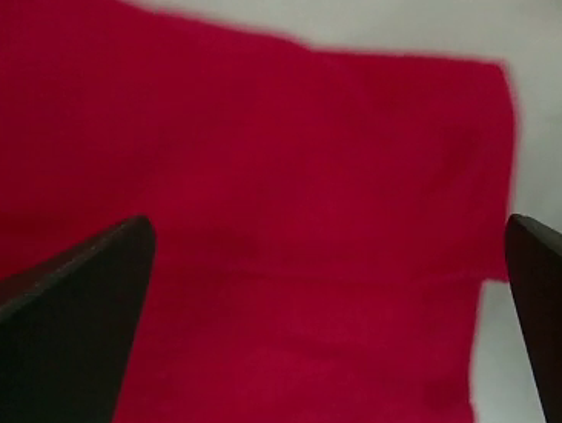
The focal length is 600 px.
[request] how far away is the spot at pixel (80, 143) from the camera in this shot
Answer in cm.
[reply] 22.4 cm
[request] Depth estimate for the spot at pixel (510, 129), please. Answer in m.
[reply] 0.297 m
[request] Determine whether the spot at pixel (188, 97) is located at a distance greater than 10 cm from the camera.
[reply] yes
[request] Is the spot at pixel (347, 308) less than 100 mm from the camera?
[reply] no
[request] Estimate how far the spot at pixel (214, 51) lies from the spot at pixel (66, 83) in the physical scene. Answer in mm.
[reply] 56 mm
